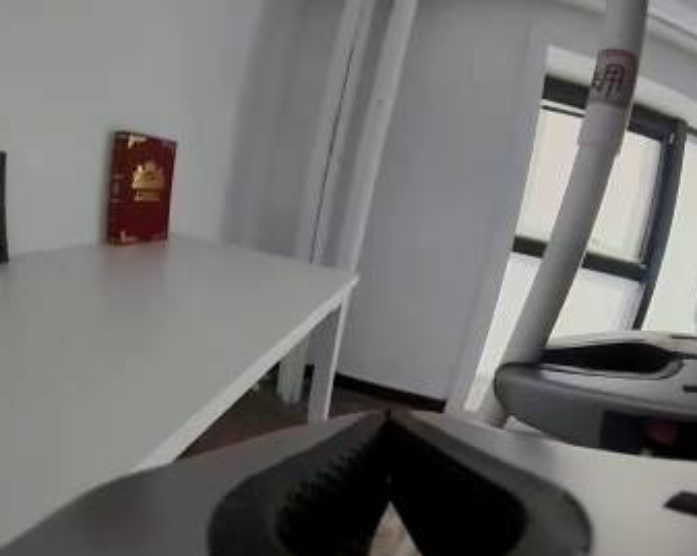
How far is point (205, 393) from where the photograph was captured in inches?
11.78

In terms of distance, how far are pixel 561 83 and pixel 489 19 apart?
0.534 m

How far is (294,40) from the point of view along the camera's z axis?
3.937 ft

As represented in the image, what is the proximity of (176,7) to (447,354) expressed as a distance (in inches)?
64.23

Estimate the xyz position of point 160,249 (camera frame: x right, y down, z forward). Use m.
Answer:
(-0.478, -0.067, 0.738)

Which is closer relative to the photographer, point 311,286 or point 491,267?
point 311,286

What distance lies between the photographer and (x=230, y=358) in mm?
369

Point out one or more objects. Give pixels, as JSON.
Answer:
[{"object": "handle", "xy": [598, 125]}]

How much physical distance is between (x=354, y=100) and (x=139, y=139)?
2.474 ft

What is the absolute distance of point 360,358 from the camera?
152.8 cm

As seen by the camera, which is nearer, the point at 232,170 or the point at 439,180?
the point at 232,170

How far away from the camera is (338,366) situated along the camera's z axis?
1571mm

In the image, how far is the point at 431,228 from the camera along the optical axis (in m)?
1.300

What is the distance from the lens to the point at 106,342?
33.1 centimetres

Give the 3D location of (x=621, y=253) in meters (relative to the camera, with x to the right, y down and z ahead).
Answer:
(1.492, -0.113, 1.356)

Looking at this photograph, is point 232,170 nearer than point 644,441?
No

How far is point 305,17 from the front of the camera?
1177 mm

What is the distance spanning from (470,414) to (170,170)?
159.2 centimetres
